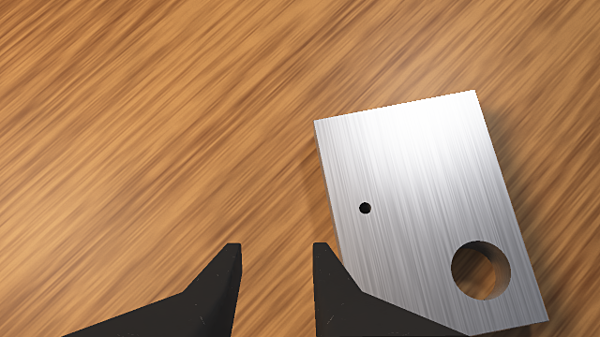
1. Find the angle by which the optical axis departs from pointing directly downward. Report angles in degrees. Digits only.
18
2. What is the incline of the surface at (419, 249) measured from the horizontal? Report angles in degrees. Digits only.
0
